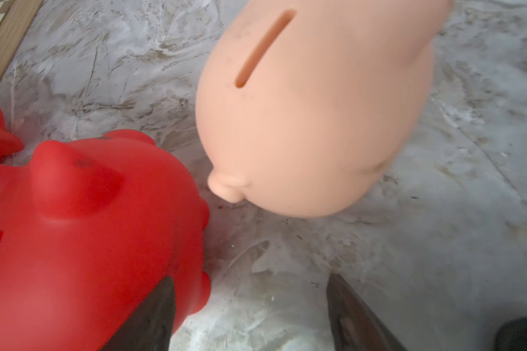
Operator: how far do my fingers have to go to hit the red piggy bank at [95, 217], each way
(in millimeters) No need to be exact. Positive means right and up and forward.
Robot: -62, 26, 9
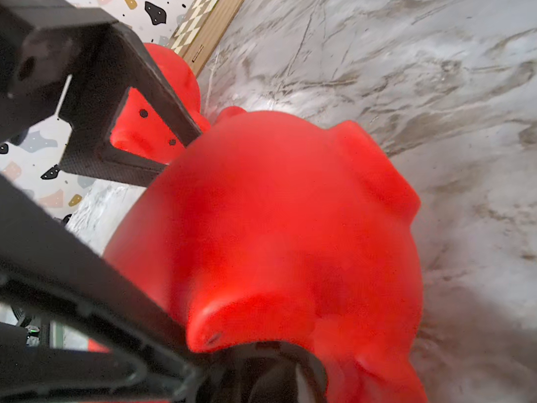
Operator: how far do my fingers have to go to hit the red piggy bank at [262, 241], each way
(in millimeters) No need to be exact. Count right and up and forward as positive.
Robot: -2, 45, 1
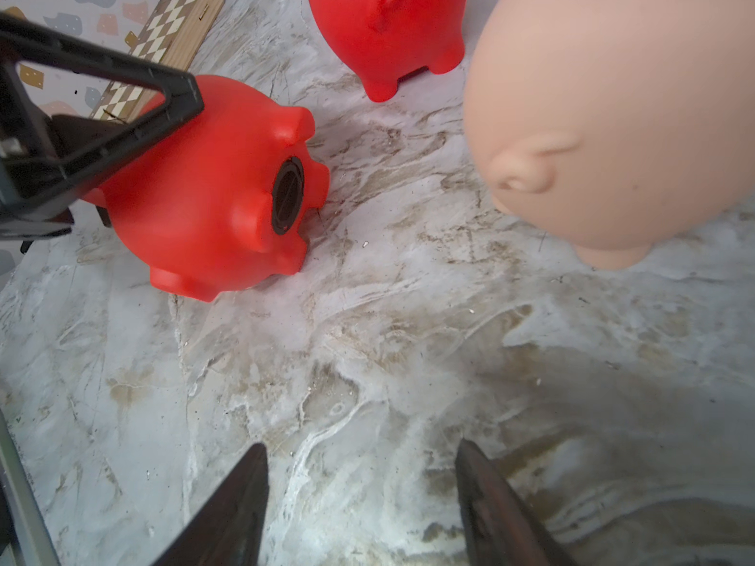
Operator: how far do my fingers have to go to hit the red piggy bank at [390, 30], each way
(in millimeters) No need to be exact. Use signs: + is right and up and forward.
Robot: 14, 122, 164
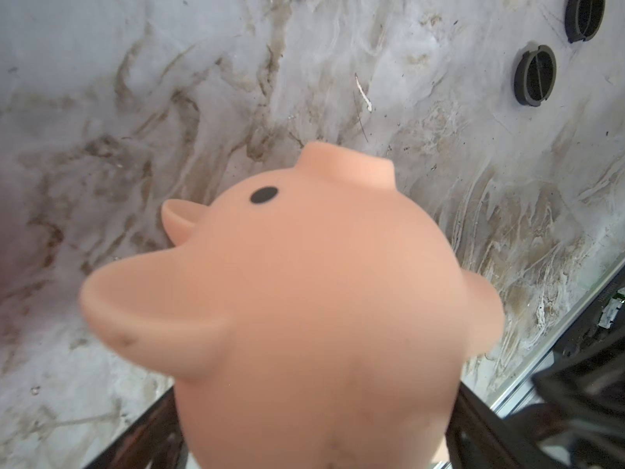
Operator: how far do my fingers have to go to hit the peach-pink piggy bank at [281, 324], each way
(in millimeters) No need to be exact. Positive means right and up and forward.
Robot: -8, 48, -19
